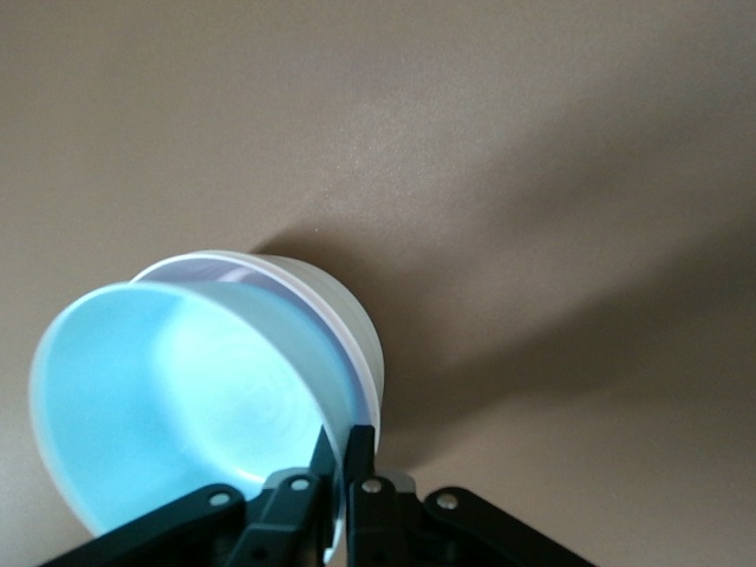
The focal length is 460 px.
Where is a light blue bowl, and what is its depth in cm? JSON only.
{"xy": [174, 389], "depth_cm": 19.6}
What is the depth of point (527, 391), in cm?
19.5
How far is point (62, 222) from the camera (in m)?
0.252
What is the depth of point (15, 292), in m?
0.277
